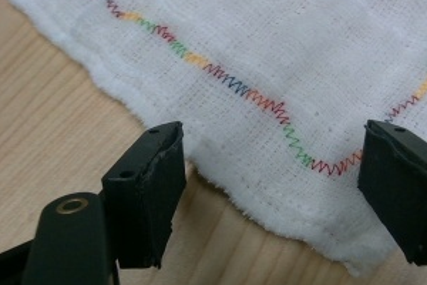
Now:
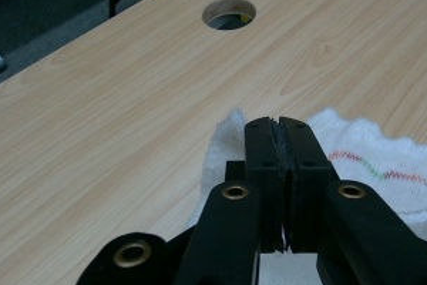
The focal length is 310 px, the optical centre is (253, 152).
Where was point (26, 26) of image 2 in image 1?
out of view
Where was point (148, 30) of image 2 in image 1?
out of view
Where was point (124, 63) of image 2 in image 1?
out of view
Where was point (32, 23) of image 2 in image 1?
out of view
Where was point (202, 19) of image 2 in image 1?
out of view
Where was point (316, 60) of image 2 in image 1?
out of view
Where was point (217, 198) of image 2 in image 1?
on the gripper
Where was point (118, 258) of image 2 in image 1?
on the gripper
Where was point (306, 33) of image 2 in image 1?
out of view
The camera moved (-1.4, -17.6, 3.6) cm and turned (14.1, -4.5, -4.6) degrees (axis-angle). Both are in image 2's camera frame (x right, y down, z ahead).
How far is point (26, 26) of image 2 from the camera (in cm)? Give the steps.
In image 1: out of view, so can't triangulate
Depth by eye ≈ 140.2 cm
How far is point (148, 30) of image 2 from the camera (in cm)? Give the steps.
In image 1: out of view, so can't triangulate
Depth by eye ≈ 27.7 cm
